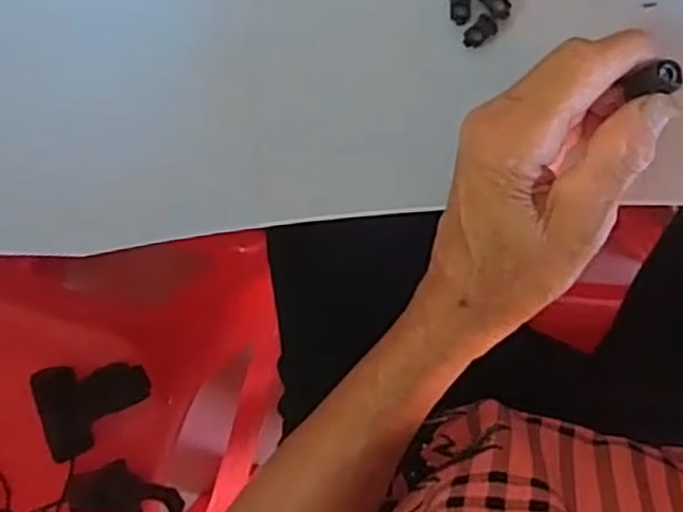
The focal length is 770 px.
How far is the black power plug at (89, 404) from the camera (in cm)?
60.5
